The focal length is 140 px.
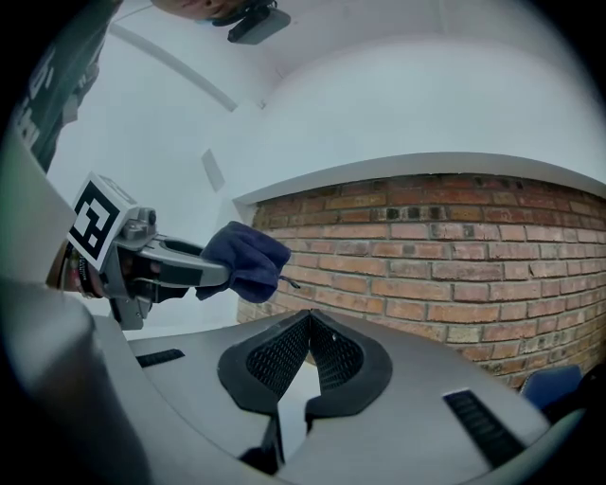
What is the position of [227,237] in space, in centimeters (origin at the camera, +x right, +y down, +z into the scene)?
(-9.2, -0.5, 15.6)

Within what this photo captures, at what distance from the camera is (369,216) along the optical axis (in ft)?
1.510

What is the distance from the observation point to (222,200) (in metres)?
0.696

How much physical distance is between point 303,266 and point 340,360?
1.603ft

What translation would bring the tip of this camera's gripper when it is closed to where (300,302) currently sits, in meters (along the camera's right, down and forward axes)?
(-0.015, 0.182, 0.415)

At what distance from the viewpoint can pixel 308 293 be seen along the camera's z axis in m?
0.515

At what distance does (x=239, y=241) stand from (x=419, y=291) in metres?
0.454

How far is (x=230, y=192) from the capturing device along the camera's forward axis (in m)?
0.725

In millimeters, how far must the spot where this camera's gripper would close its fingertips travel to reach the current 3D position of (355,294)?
377

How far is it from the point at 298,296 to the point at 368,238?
13.14 inches

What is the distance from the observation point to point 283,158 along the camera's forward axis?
21.55 inches

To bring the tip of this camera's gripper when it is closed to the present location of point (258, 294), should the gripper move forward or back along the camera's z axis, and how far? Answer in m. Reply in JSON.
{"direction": "forward", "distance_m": 0.061}

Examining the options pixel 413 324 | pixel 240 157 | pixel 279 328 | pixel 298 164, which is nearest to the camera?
pixel 279 328

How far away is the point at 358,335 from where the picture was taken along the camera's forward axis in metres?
0.070

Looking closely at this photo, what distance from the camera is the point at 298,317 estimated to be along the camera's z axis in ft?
0.304

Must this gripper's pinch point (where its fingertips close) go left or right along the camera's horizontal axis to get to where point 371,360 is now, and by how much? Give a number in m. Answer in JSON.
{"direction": "right", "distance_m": 0.037}

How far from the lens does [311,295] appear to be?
19.91 inches

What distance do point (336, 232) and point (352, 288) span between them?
203mm

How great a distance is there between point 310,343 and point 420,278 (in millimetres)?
401

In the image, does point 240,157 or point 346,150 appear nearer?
point 346,150

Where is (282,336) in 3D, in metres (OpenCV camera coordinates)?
(-0.014, 0.055, 0.073)

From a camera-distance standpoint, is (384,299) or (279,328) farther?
(384,299)

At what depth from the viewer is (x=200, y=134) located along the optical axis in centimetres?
63.4

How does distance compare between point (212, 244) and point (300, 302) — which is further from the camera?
point (300, 302)

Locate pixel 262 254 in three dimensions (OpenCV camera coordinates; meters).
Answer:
(-0.054, 0.016, 0.172)

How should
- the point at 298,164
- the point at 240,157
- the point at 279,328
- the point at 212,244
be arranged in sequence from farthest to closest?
the point at 240,157, the point at 298,164, the point at 212,244, the point at 279,328

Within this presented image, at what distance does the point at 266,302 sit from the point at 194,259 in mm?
556
